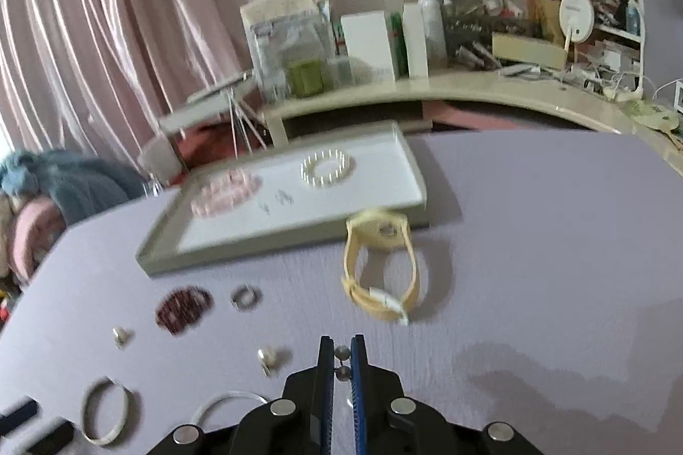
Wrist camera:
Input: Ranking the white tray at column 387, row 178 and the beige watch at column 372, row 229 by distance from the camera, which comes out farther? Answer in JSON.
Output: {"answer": "white tray"}
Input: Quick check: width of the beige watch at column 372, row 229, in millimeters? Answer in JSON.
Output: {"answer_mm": 57}
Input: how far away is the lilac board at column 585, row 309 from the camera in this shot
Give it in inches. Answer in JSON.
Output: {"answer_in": 6.7}
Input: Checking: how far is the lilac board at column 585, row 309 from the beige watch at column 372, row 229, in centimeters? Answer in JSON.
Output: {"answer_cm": 16.9}
